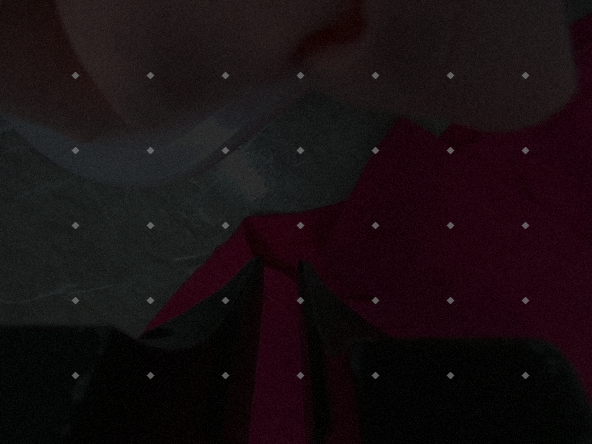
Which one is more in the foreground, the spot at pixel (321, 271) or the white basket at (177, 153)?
The white basket at (177, 153)

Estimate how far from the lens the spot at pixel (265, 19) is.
~39 millimeters

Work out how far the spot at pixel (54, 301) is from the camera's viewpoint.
~240 millimeters

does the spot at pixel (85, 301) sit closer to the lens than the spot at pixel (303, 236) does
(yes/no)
No

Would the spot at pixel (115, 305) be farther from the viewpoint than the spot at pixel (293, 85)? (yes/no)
Yes

